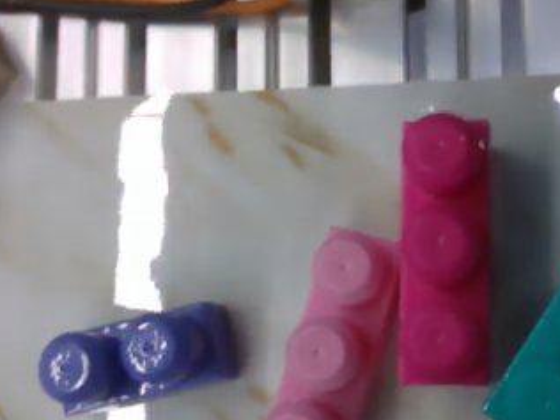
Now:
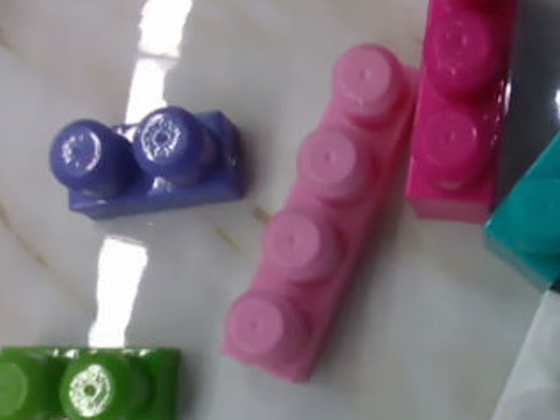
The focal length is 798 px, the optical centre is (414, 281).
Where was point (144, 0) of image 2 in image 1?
[121, 185]
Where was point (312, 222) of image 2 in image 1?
[308, 419]
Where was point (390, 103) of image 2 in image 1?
[374, 287]
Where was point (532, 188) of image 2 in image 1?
[525, 384]
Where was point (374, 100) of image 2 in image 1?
[357, 288]
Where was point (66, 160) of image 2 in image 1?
[55, 378]
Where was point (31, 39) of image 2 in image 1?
[12, 234]
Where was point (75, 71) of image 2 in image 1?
[59, 263]
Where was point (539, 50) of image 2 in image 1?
[520, 203]
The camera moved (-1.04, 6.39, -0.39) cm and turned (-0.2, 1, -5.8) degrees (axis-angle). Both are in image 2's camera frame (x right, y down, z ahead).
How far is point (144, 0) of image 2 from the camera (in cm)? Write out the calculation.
In image 1: (121, 185)
Lens distortion: small
Corrected for the turn = (121, 185) rotated by (0.2, -1, 5.8) degrees = (116, 152)
Disparity in y = 152 - 0 = 152 px
Pixels from centre = 152 - 281 = -129 px
Depth = (focal length × move down - pixels from centre × move ahead) / disparity = (798 × 6.39 - (-129) × (-0.39)) / 152 = (5099.22 - 50.31) / 152 = 5048.91 / 152 = 33.2 cm
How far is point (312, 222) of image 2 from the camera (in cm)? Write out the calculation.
In image 1: (308, 419)
Lens distortion: small
Corrected for the turn = (308, 419) rotated by (0.2, -1, 5.8) degrees = (281, 404)
Disparity in y = 404 - 222 = 182 px
Pixels from centre = 404 - 281 = 123 px
Depth = (focal length × move down - pixels from centre × move ahead) / disparity = (798 × 6.39 - 123 × (-0.39)) / 182 = (5099.22 - (-47.97)) / 182 = 5147.19 / 182 = 28.3 cm
